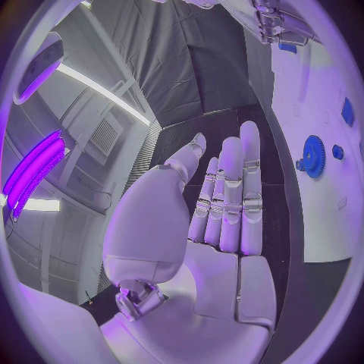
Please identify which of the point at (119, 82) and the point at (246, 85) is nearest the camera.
the point at (246, 85)
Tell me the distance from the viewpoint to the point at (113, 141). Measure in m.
1.46 m
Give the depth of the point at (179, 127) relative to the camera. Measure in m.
1.22 m
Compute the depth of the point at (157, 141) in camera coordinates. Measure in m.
1.32 m
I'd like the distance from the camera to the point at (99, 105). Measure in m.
1.08 m
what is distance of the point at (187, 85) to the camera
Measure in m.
0.91 m
